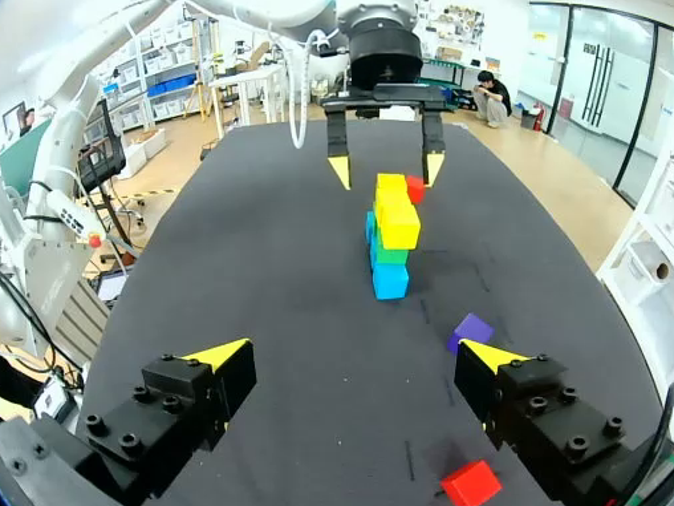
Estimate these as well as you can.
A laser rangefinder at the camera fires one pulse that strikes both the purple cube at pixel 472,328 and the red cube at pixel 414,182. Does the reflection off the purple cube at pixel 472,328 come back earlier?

Yes

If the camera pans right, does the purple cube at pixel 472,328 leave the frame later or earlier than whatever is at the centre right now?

Later

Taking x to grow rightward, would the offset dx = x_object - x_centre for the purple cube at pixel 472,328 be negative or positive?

Positive

